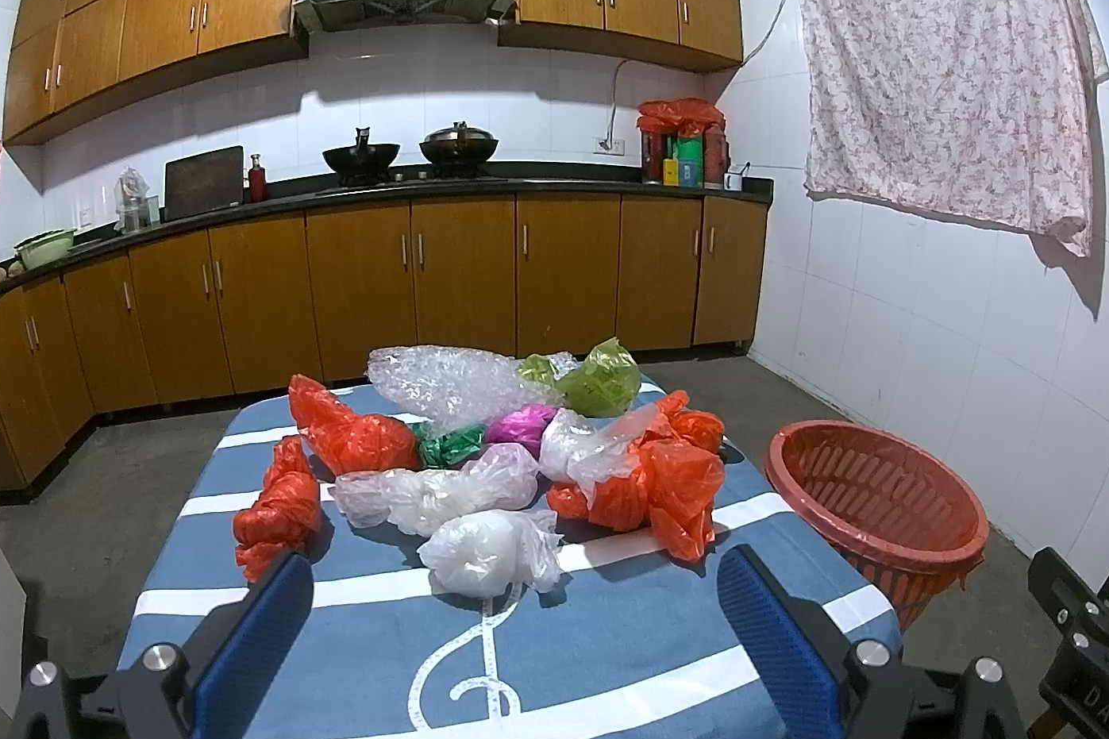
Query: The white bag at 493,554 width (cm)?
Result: About 5.6 cm.
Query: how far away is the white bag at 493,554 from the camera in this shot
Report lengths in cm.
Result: About 30.1 cm.
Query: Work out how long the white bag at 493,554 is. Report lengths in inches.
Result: About 3.5 in.
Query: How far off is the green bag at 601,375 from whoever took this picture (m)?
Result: About 0.459 m.
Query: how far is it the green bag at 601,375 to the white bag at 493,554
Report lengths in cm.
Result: About 22.4 cm.
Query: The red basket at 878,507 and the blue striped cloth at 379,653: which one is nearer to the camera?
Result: The blue striped cloth.
